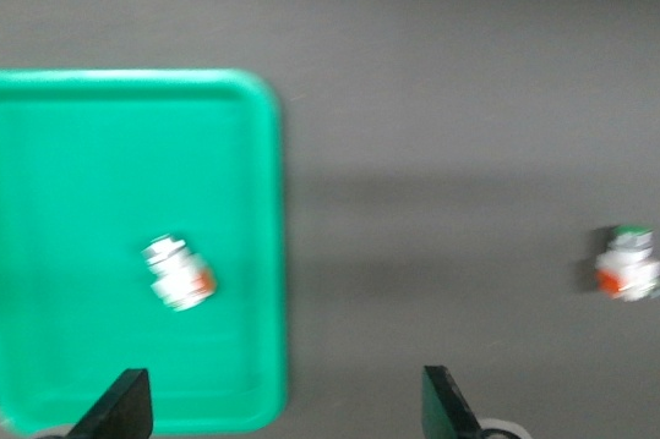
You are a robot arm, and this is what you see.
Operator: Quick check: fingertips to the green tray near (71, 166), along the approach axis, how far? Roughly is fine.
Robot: Approx. 25 cm.
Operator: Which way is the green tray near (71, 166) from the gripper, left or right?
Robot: I'd say left.
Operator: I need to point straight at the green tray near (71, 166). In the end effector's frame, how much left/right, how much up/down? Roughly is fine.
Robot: It's 20 cm left and 9 cm up.
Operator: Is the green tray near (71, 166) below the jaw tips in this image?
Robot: No.
